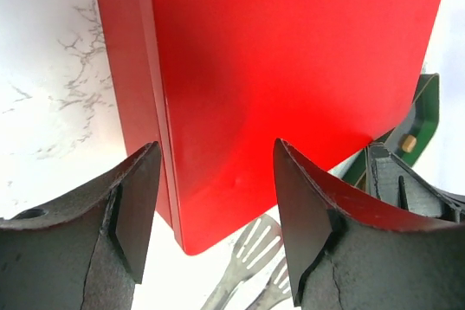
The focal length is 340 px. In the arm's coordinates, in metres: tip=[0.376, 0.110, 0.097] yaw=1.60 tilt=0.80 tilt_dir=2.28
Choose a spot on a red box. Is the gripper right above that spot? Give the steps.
Red box: at (264, 19)
Spot straight below the gripper: (196, 138)
Error right in the picture ≈ 0.037 m
Error up in the picture ≈ 0.052 m
Picture right, in the arm's axes = (cos(yaw), sin(yaw)) = (cos(1.60), sin(1.60)) = (-0.029, 1.000)
Picture up, in the arm's axes = (-sin(yaw), cos(yaw)) = (-1.000, -0.029)
Move = error right × picture right + error up × picture up = 0.037 × (-0.029, 1.000) + 0.052 × (-1.000, -0.029) = (-0.053, 0.035) m
New position = tip + move = (0.376, 0.110) + (-0.053, 0.035) = (0.323, 0.145) m
Distance to move = √((-0.053)² + 0.035²) = 0.064 m
Lined up (within 0.02 m)? 0.064 ≥ 0.02, so no
